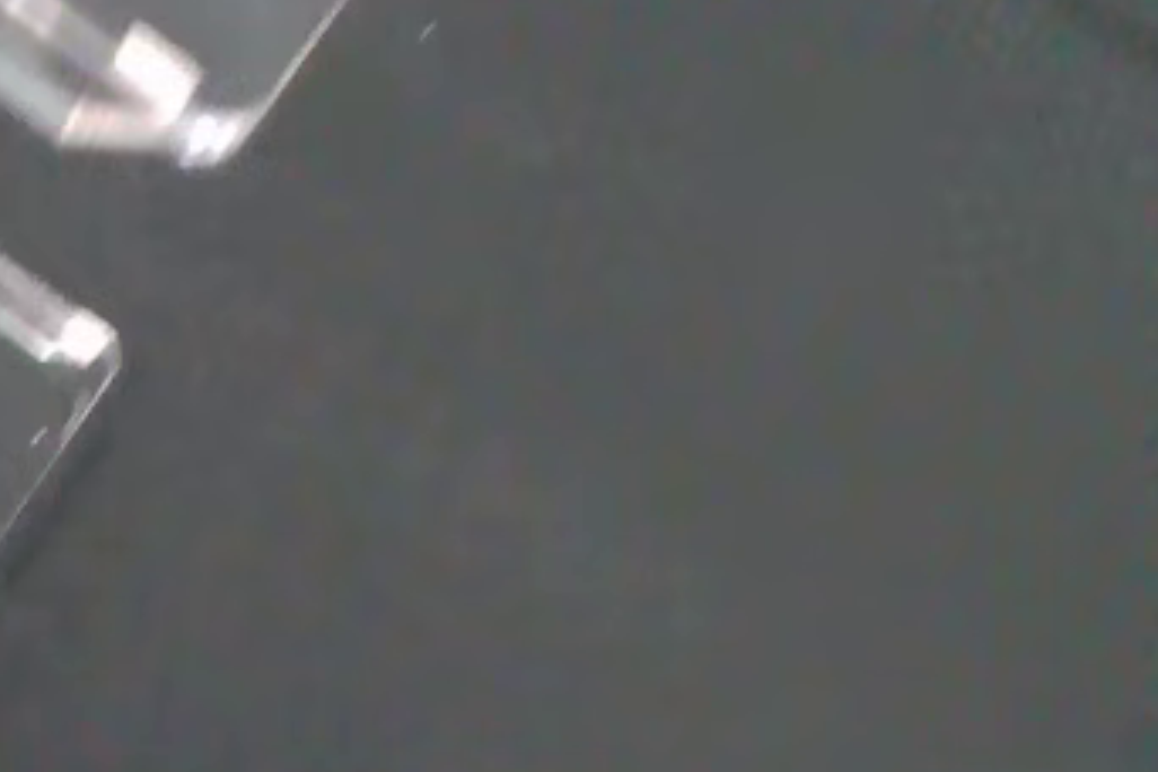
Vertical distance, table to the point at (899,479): 0 cm
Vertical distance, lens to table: 32 cm
